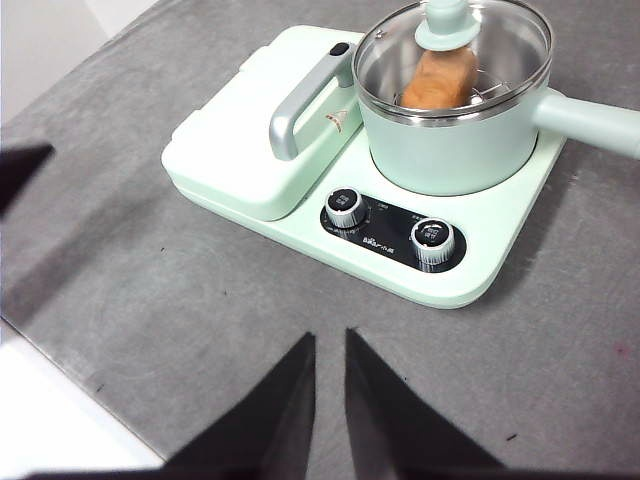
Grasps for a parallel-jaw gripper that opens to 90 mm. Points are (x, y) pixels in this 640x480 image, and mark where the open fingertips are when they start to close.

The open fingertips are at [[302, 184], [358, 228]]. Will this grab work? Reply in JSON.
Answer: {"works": false, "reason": "blocked"}

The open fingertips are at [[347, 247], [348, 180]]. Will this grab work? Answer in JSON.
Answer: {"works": false, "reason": "blocked"}

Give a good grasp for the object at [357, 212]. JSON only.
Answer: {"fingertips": [[322, 197], [371, 228]]}

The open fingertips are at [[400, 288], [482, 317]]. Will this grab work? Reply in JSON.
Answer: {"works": false, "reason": "misses"}

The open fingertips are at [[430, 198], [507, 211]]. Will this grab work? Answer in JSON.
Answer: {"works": false, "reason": "misses"}

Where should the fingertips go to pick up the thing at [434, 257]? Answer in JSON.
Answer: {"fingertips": [[399, 246], [467, 241]]}

